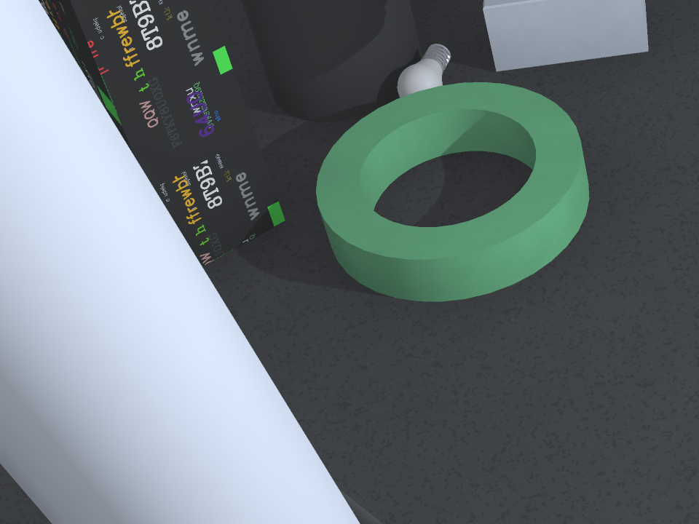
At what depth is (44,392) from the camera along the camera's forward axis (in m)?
0.33

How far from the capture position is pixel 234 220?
0.73 m

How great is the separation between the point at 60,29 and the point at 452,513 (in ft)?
0.85

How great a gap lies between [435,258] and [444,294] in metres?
0.02

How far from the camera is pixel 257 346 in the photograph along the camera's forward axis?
2.261ft

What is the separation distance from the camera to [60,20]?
2.237 ft

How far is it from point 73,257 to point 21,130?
0.03 m

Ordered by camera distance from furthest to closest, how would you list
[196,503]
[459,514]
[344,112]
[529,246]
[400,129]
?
1. [344,112]
2. [400,129]
3. [529,246]
4. [459,514]
5. [196,503]

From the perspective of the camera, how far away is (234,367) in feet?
1.18

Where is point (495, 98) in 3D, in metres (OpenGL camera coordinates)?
(0.064, 0.072, -0.734)

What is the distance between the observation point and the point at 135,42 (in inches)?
25.91

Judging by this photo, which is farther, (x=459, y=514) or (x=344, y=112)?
(x=344, y=112)

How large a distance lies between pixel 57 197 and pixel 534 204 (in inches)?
15.58

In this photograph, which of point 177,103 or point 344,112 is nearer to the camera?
point 177,103

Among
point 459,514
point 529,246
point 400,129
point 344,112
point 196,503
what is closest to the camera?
point 196,503

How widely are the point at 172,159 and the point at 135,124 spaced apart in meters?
0.03

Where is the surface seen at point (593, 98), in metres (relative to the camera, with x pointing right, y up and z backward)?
(0.110, 0.074, -0.757)

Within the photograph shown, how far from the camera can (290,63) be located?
772 mm

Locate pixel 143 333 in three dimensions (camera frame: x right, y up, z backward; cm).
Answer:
(-4.0, -1.4, -32.9)

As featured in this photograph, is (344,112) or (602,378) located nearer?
(602,378)

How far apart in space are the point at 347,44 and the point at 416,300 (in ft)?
0.46

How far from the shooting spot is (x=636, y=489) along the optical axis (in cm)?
59.1

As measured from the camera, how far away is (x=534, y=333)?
65.8 centimetres
